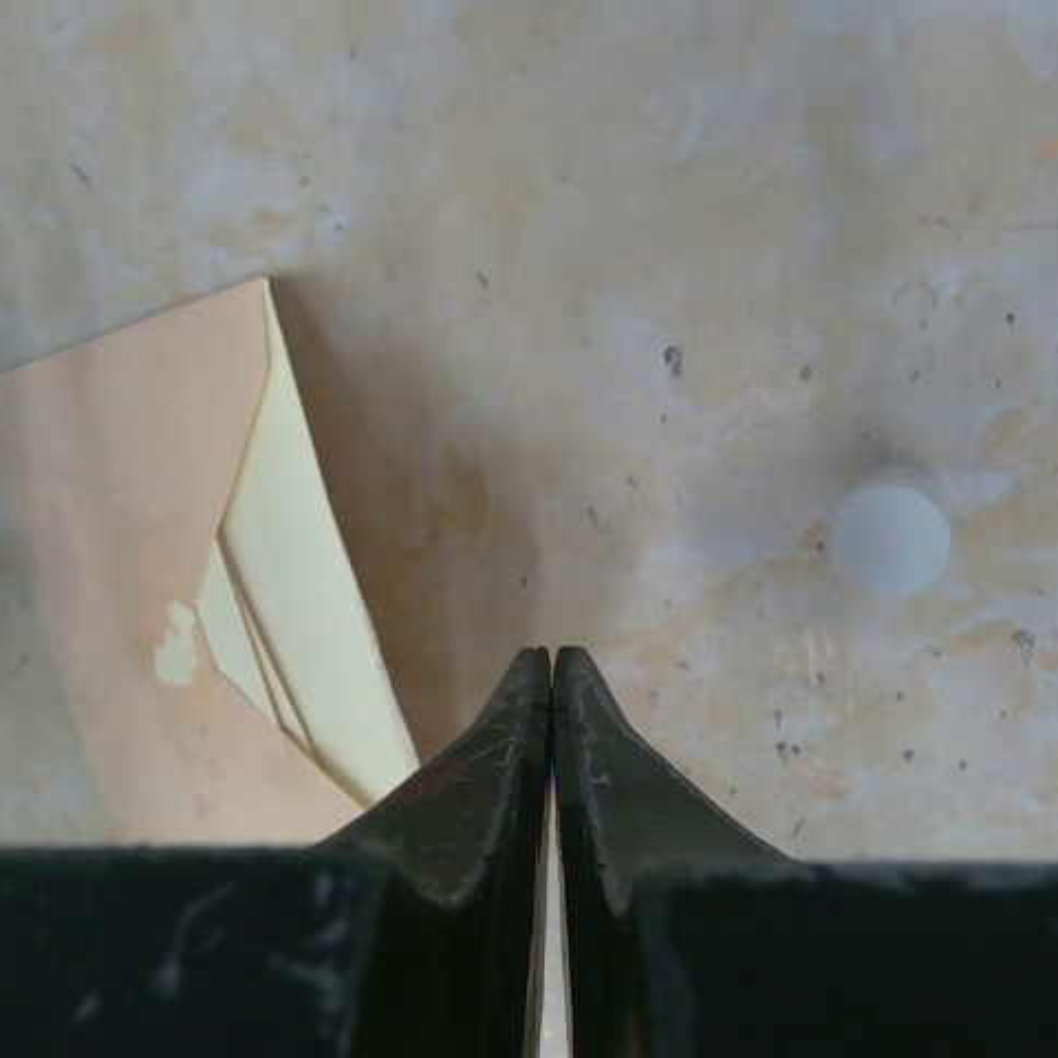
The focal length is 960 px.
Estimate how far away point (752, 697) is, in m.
0.20
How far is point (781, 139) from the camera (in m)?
0.17
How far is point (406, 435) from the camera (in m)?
0.21
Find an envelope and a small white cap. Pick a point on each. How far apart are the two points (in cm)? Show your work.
Envelope: at (142, 435), depth ~ 24.3 cm
Small white cap: at (887, 549), depth ~ 16.1 cm
Offset in the image plane ~ 16.6 cm
Depth offset = 24.3 - 16.1 = 8.2 cm
Straight-line distance = sqrt(offset in the image plane**2 + depth offset**2) = sqrt(16.6**2 + 8.2**2) = 18.5 cm
